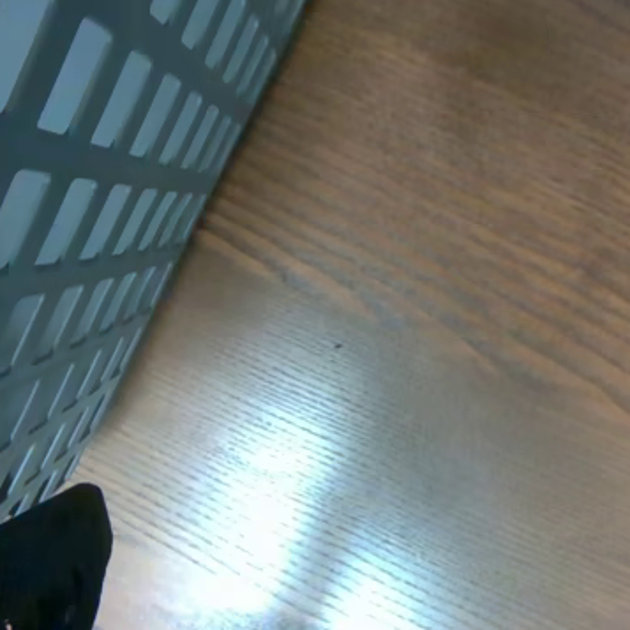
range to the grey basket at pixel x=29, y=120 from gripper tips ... 4.3 in
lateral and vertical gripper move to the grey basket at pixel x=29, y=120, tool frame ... left 2.9 in, then up 2.2 in
